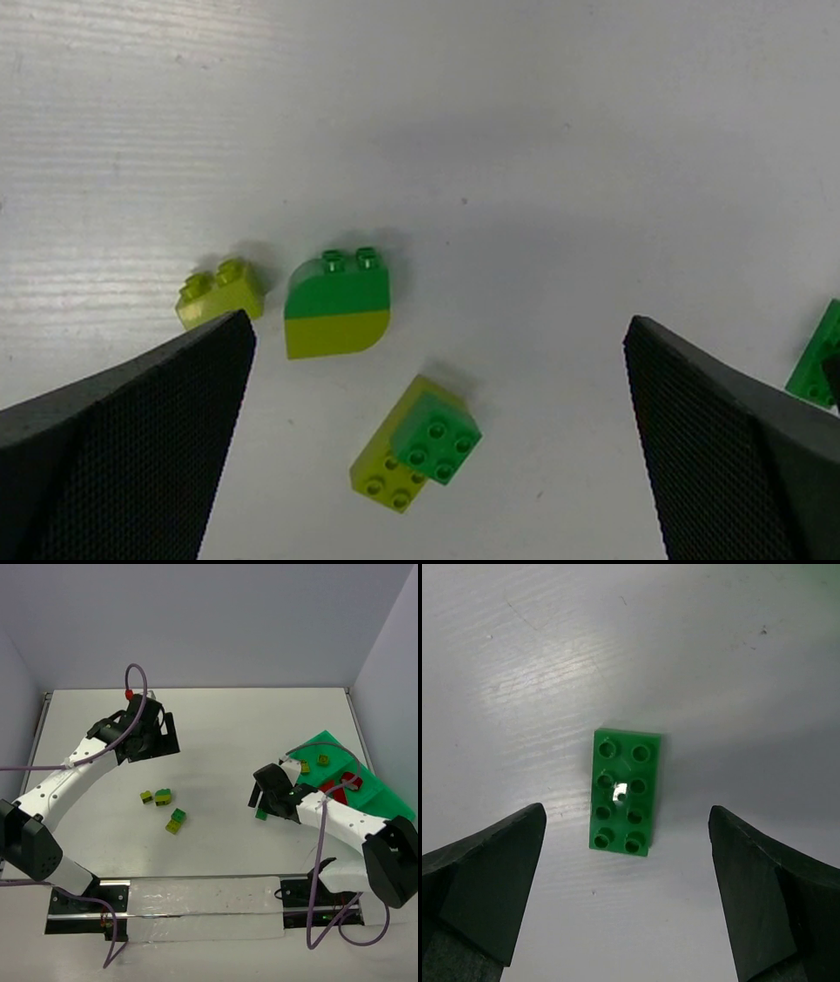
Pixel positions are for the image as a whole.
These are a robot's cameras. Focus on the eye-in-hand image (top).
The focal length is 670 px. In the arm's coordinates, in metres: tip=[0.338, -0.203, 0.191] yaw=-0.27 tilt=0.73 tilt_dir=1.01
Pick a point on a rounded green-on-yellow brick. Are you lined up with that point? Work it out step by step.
Rounded green-on-yellow brick: pixel (338, 305)
Where the gripper would land if it went straight down: (360, 213)
Offset right in the image ≈ -0.014 m
Offset up in the image ≈ -0.037 m
Image right, in the arm's axes = (cos(yaw), sin(yaw)) = (cos(-0.27), sin(-0.27)) = (0.964, -0.267)
Image up, in the arm's axes = (-sin(yaw), cos(yaw)) = (0.267, 0.964)
Move = offset right × image right + offset up × image up = -0.014 × (0.964, -0.267) + (-0.037) × (0.267, 0.964) = (-0.023, -0.032) m
New position = tip + move = (0.338, -0.203) + (-0.023, -0.032) = (0.315, -0.235) m
Distance to move = √((-0.023)² + (-0.032)²) = 0.039 m
Lined up (within 0.02 m)? 0.039 ≥ 0.02, so no
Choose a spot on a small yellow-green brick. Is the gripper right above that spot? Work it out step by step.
Small yellow-green brick: pixel (215, 290)
Where the gripper would land if it went straight down: (360, 213)
Offset right in the image ≈ -0.065 m
Offset up in the image ≈ -0.027 m
Image right, in the arm's axes = (cos(yaw), sin(yaw)) = (cos(-0.27), sin(-0.27)) = (0.964, -0.267)
Image up, in the arm's axes = (-sin(yaw), cos(yaw)) = (0.267, 0.964)
Move = offset right × image right + offset up × image up = -0.065 × (0.964, -0.267) + (-0.027) × (0.267, 0.964) = (-0.070, -0.009) m
New position = tip + move = (0.338, -0.203) + (-0.070, -0.009) = (0.268, -0.212) m
Distance to move = √((-0.070)² + (-0.009)²) = 0.071 m
Lined up (within 0.02 m)? 0.071 ≥ 0.02, so no
